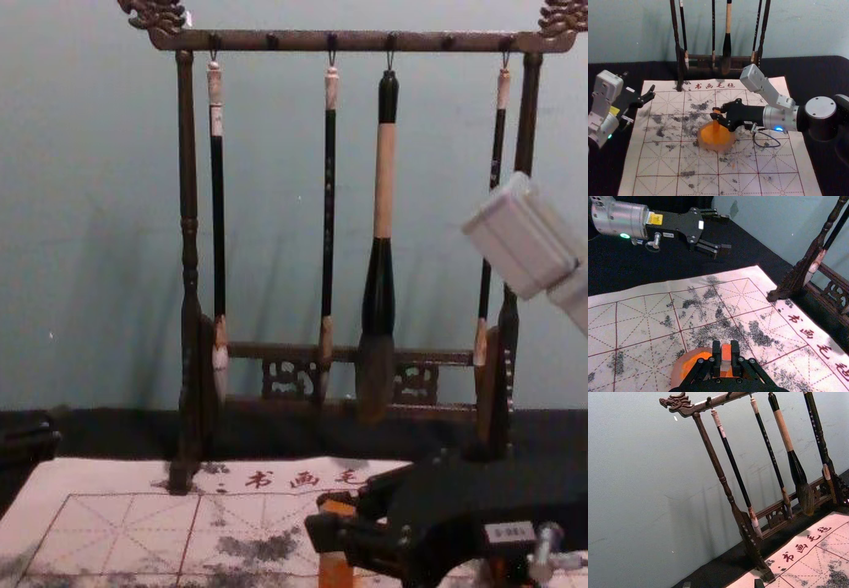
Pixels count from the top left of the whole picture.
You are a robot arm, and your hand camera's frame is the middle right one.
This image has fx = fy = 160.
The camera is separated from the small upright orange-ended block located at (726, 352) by 15.4cm.
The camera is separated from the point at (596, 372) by 21.7cm.
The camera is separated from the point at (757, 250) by 51.7cm.
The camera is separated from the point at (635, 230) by 26.4cm.
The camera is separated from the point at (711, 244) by 27.0cm.
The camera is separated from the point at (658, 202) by 75.0cm.
